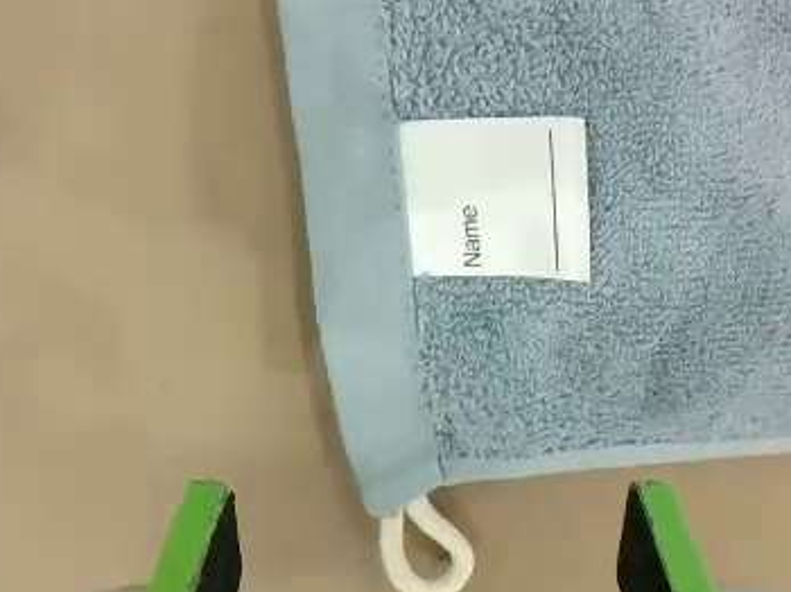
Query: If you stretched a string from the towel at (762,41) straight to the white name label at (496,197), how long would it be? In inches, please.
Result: About 2.3 inches.
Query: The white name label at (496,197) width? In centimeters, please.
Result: About 3.4 centimeters, judging by the image.
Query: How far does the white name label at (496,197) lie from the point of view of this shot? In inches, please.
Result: Approximately 5.9 inches.
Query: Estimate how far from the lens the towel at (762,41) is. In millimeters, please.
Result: 136 millimeters.
